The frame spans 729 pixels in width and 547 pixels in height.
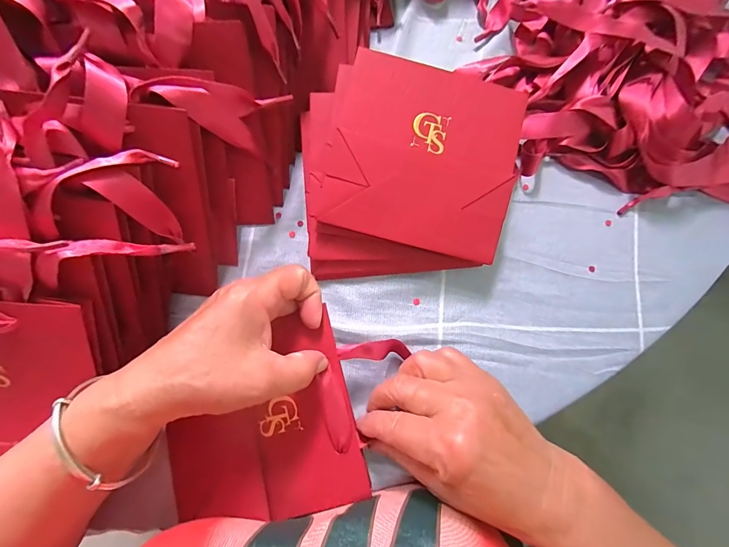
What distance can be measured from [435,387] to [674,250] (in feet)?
0.850

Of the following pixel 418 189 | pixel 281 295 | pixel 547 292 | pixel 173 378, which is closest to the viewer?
pixel 173 378

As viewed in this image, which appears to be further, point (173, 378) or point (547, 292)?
point (547, 292)

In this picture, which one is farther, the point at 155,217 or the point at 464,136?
the point at 464,136

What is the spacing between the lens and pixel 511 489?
0.188m

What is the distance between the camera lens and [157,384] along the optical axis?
17.4cm

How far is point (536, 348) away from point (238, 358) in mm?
228

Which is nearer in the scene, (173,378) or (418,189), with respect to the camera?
(173,378)

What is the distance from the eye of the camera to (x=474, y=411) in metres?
0.196

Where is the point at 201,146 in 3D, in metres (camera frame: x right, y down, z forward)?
(-0.108, -0.084, 0.226)

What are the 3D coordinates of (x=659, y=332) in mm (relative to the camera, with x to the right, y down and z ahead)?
(245, 49, 282)

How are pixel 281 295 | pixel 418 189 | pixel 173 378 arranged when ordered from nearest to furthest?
1. pixel 173 378
2. pixel 281 295
3. pixel 418 189

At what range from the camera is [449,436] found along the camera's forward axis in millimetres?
188

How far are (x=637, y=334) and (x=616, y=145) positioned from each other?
0.545 feet

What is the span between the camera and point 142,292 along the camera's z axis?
240mm

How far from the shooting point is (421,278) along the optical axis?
281mm

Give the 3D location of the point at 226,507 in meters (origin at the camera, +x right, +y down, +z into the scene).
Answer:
(-0.094, 0.159, 0.230)

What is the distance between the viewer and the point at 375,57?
0.864 ft

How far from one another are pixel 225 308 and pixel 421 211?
0.504 feet

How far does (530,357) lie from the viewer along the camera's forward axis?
0.276 m

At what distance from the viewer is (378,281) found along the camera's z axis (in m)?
0.280

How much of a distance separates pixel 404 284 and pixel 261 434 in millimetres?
154

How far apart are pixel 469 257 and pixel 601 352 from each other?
0.453ft
